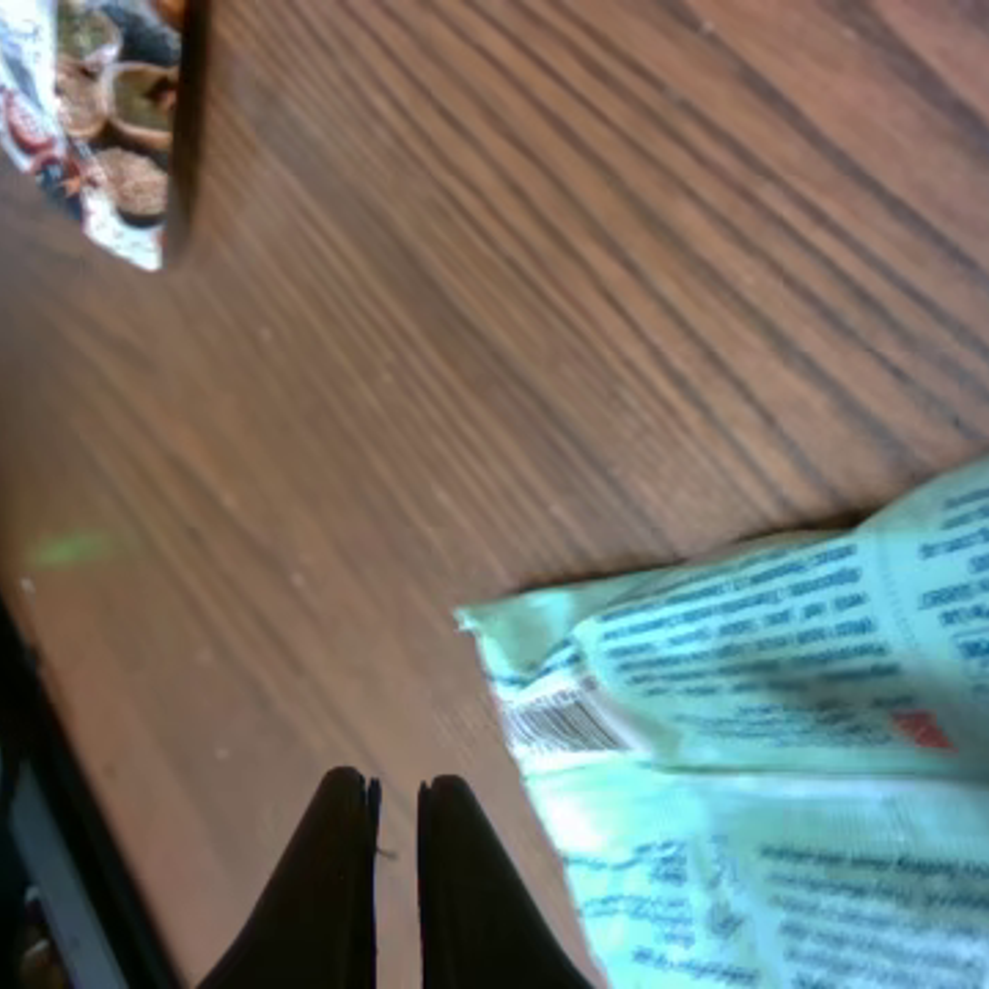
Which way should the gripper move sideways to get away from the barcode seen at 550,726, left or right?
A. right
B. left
B. left
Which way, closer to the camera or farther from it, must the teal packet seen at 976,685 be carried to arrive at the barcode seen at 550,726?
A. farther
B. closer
A. farther
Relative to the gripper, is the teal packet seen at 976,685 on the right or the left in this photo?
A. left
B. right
B. right
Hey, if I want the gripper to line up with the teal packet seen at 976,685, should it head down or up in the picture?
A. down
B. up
B. up
